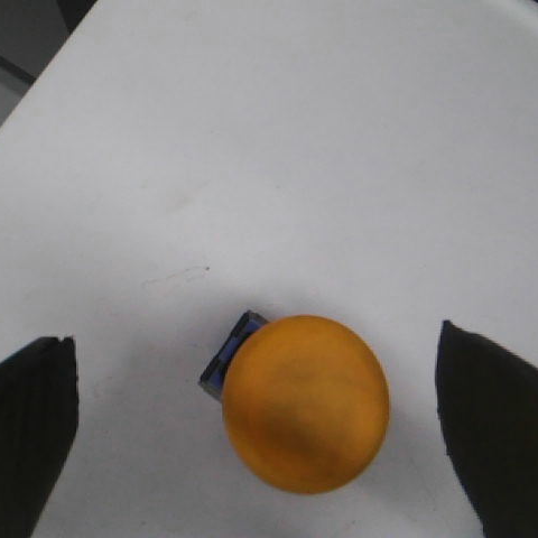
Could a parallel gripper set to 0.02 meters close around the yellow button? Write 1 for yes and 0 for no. 0
